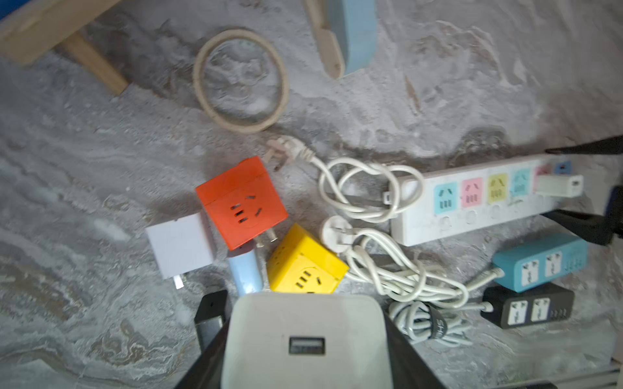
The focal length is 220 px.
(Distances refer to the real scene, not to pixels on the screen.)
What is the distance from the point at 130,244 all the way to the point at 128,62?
165 millimetres

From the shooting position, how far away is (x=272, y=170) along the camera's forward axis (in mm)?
247

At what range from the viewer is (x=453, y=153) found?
12.01 inches

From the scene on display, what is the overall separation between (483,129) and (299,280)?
326mm

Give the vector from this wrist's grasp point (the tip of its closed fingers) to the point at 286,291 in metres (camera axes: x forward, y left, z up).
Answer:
(0.114, 0.019, -0.033)

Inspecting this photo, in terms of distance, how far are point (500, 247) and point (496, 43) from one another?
28.2cm

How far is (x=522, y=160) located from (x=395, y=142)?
0.184 m

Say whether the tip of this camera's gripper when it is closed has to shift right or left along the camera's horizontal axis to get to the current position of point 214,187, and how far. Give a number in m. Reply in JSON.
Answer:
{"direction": "left", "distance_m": 0.075}

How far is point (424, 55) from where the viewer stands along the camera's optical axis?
0.905ft

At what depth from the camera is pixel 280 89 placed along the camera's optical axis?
0.239 metres

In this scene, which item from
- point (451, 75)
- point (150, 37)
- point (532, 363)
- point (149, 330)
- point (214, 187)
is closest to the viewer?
point (214, 187)

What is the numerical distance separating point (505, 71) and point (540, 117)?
0.097 metres

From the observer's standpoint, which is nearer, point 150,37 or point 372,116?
point 150,37

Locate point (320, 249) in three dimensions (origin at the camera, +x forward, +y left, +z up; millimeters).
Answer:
(210, -14, -46)

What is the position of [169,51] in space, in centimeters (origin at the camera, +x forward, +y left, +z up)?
(21.1, 13.2, 13.3)

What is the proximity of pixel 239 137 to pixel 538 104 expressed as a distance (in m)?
0.442

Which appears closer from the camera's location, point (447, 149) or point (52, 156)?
point (52, 156)

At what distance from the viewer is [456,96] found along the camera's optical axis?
29.4 centimetres

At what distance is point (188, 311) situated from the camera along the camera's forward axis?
0.245m

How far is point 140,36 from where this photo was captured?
204mm

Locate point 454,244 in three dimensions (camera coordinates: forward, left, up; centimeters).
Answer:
(32.6, -22.3, -6.5)

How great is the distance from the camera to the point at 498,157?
0.326 metres

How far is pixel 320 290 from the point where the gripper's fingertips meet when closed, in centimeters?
12.7

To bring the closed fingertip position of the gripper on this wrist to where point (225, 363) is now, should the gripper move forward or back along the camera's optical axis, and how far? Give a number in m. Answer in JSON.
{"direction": "back", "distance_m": 0.027}

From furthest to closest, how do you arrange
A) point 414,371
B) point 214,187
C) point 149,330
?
point 149,330
point 214,187
point 414,371

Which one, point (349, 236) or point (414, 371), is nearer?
point (414, 371)

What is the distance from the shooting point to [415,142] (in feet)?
0.947
